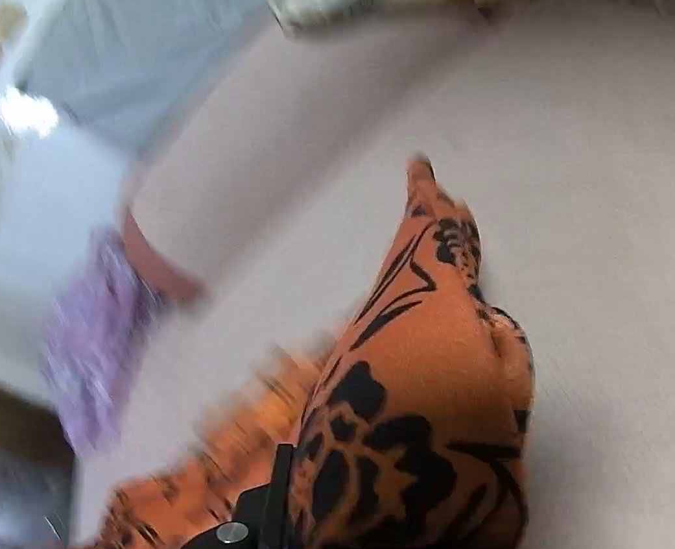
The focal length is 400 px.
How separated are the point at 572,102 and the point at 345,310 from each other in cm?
31.8

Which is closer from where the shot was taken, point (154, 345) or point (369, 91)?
point (369, 91)

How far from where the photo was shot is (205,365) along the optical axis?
0.536 metres

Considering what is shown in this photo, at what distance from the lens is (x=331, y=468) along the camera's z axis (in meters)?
0.062

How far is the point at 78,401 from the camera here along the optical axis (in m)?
0.629

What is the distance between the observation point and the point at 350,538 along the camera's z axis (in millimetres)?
58

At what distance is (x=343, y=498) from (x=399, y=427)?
0.016 meters

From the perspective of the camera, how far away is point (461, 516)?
57 millimetres

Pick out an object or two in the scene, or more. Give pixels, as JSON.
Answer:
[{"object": "bed", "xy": [657, 280]}]

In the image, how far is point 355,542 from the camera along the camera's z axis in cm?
5.9

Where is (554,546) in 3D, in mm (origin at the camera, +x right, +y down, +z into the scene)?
(116, 131, 147)

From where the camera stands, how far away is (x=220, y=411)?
17.50 inches

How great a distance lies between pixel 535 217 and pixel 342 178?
315 millimetres

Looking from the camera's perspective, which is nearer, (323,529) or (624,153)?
(323,529)

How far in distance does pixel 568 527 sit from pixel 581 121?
325mm

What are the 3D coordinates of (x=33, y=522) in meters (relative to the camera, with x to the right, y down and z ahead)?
(-0.997, 0.767, 0.825)

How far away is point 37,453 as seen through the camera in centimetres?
97.2

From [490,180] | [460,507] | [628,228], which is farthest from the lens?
[490,180]
